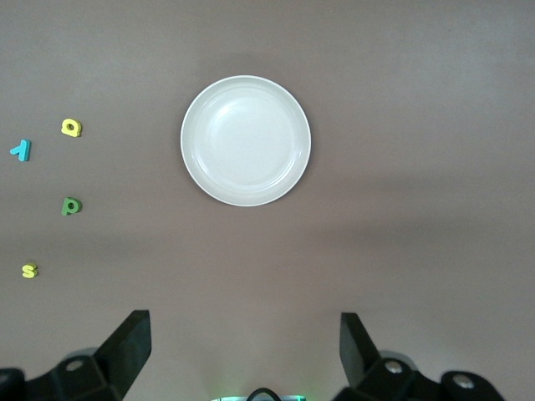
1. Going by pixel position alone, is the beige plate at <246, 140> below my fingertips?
no
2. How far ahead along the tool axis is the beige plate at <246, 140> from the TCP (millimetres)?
about 364 mm
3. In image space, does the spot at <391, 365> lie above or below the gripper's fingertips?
below
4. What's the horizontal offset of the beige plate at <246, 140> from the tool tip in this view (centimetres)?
2.3 cm to the left
